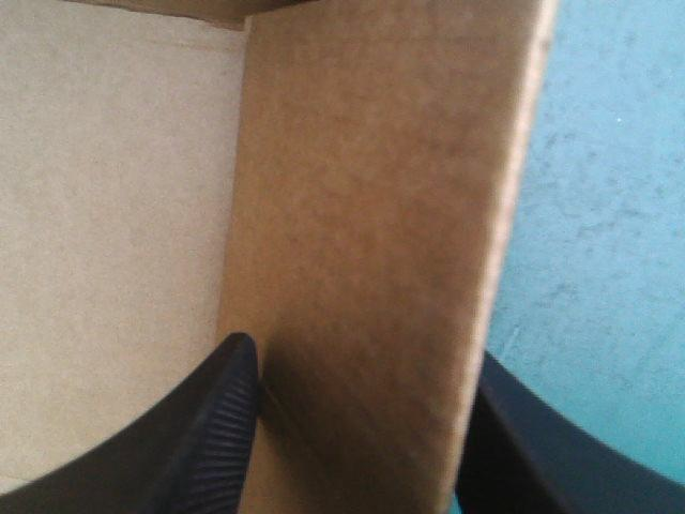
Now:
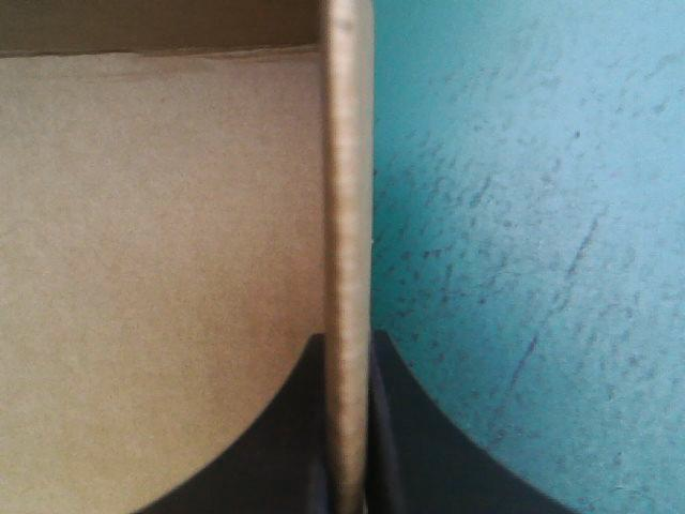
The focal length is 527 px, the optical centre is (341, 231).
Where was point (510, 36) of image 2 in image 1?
out of view
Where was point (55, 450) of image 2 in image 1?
out of view
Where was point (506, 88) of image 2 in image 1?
out of view
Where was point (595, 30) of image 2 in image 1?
out of view
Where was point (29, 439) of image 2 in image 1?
out of view
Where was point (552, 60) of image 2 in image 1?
out of view
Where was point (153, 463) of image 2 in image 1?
out of view
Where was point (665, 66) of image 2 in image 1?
out of view
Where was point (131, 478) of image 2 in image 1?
out of view
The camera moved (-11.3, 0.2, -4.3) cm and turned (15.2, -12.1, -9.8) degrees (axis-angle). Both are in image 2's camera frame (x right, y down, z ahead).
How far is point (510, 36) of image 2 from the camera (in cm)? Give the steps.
Match in image 1: out of view, so can't triangulate
Estimated depth ≈ 24.2 cm
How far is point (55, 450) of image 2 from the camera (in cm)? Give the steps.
Match in image 1: out of view, so can't triangulate
Estimated depth ≈ 20.2 cm
